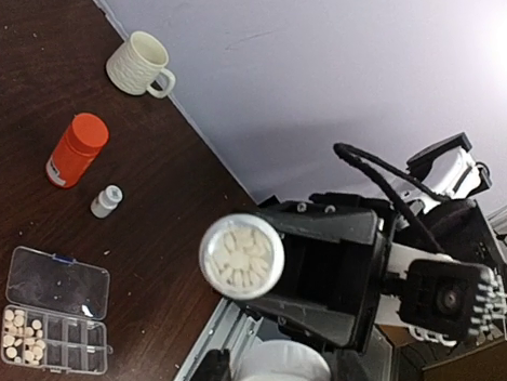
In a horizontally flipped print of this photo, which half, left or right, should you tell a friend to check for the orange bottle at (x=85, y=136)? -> right
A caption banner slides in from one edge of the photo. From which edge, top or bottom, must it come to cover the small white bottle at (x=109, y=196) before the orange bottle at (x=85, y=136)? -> bottom
